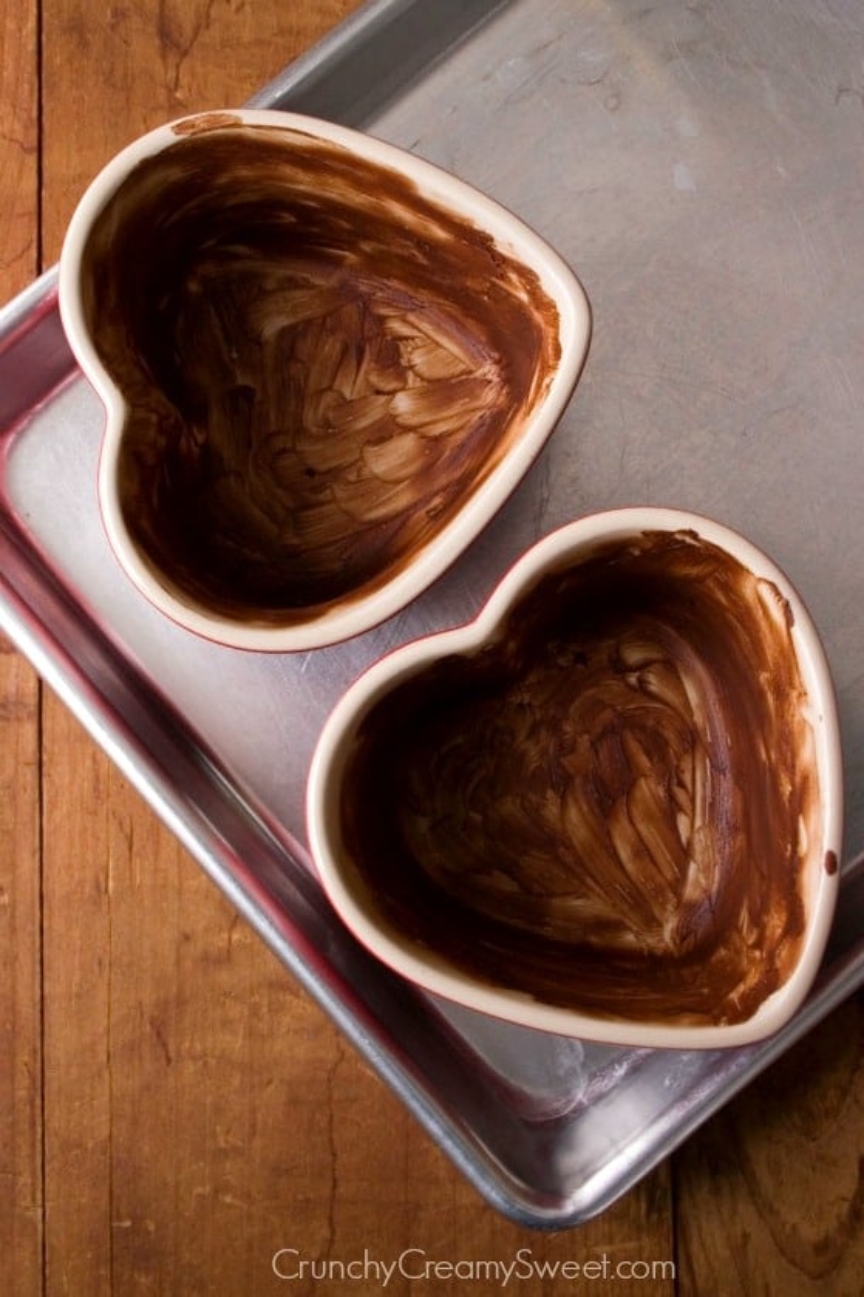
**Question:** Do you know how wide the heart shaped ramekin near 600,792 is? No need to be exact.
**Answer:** 10 cm

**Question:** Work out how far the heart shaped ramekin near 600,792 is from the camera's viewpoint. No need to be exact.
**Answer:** 35 cm

